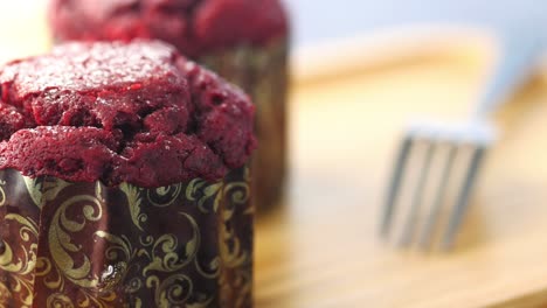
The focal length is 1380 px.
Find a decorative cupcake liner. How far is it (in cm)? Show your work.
Location: (268, 106)
Edge pixels: (251, 47), (276, 201)
Size in the image = sqrt((276 - 251)^2 + (201 - 47)^2) = 156 px
True size ≈ 4.4 cm
Depth = focal length * true size / size in the image = 1380 * 4.4 / 156 = 38.9 cm
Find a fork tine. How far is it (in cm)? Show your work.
Location: (417, 196)
Edge pixels: (403, 246), (433, 140)
Size in the image = sqrt((433 - 403)^2 + (246 - 140)^2) = 110 px
True size ≈ 3.1 cm
Depth = focal length * true size / size in the image = 1380 * 3.1 / 110 = 38.9 cm
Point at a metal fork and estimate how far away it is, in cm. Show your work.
Location: (455, 148)
Edge pixels: (399, 244), (530, 34)
Size in the image = sqrt((530 - 399)^2 + (244 - 34)^2) = 248 px
True size ≈ 7.1 cm
Depth = focal length * true size / size in the image = 1380 * 7.1 / 248 = 39.5 cm
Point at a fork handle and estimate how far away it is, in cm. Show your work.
Location: (510, 70)
Edge pixels: (482, 117), (532, 30)
Size in the image = sqrt((532 - 482)^2 + (117 - 30)^2) = 100 px
True size ≈ 3.3 cm
Depth = focal length * true size / size in the image = 1380 * 3.3 / 100 = 45.5 cm
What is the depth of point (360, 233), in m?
0.39
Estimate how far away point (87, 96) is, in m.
0.31
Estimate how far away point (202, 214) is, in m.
0.31
